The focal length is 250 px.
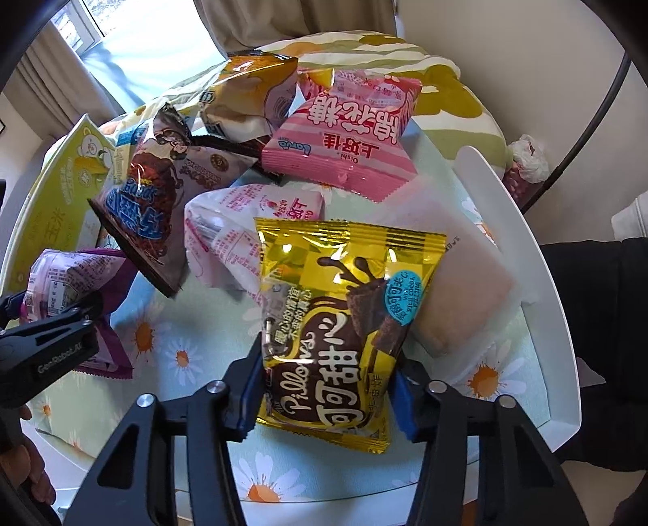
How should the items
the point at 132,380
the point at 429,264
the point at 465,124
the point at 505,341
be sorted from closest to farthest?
1. the point at 429,264
2. the point at 505,341
3. the point at 132,380
4. the point at 465,124

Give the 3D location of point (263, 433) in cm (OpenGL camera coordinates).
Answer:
(-3.5, -8.9, -11.7)

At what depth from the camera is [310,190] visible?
0.550 ft

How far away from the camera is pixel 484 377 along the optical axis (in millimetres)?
104

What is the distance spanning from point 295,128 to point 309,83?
38 millimetres

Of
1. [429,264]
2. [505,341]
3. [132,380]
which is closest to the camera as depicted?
[429,264]

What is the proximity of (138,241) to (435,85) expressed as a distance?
2.128 feet

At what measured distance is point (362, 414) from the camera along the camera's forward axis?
87 mm

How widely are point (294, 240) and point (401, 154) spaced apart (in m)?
0.10

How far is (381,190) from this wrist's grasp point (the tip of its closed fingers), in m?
0.10

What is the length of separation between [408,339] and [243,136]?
17.2 centimetres

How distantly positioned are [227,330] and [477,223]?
0.563ft

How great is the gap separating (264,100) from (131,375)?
236 millimetres

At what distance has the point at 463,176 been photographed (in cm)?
14.0

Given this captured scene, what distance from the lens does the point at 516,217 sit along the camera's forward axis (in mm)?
101

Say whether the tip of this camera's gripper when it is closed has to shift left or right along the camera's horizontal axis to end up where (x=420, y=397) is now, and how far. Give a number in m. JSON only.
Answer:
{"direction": "right", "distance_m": 0.032}

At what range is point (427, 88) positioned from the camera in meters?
0.42

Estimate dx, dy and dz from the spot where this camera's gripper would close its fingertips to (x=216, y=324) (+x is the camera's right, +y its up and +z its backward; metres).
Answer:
(-0.072, 0.005, -0.020)

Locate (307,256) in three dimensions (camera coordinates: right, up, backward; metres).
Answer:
(-0.006, 0.006, -0.087)

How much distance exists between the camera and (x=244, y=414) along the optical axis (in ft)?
0.22

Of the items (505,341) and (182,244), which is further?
(182,244)

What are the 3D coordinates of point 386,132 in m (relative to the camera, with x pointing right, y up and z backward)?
(0.038, 0.088, -0.131)

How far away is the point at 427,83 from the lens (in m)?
0.43

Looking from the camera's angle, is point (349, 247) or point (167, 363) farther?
point (167, 363)

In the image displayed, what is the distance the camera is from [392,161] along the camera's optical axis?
140 mm

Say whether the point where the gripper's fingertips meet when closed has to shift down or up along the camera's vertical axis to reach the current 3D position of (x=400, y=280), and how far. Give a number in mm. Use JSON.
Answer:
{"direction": "up", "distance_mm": 35}

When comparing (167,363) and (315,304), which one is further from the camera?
(167,363)
